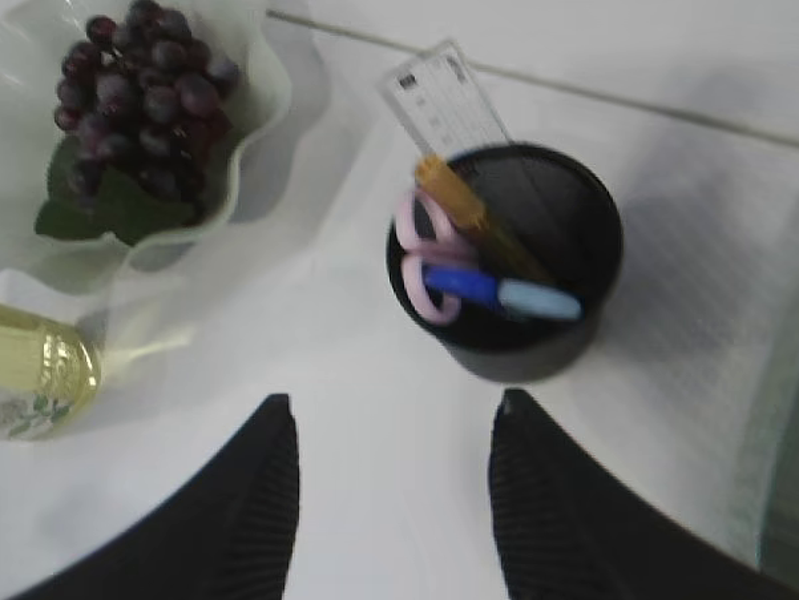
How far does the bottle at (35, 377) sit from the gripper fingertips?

0.277 metres

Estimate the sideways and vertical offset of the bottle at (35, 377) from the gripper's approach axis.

left: 0.175 metres, then down: 0.111 metres

